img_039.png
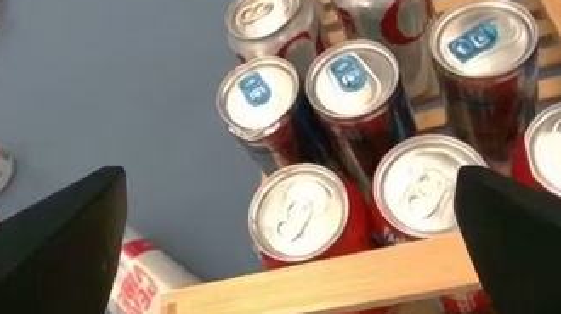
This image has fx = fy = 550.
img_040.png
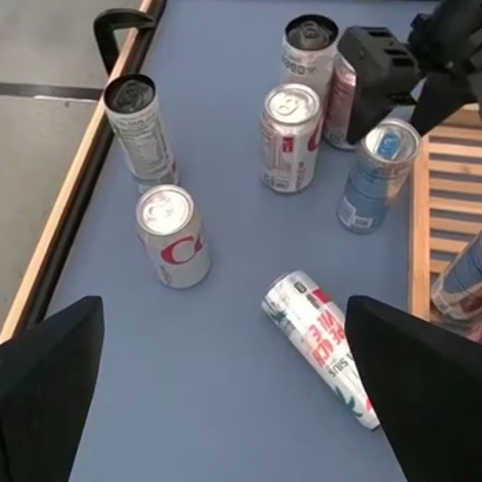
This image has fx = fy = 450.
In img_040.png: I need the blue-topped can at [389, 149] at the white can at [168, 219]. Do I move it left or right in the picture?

Left.

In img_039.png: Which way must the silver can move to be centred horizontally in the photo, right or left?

Left.

